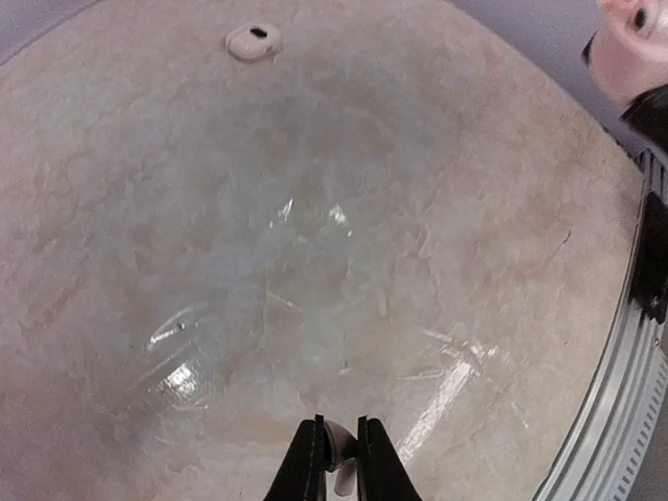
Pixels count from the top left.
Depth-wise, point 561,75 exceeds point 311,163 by 13 centimetres.
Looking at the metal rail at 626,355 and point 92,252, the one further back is the metal rail at 626,355.
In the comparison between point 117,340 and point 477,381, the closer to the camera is point 117,340.
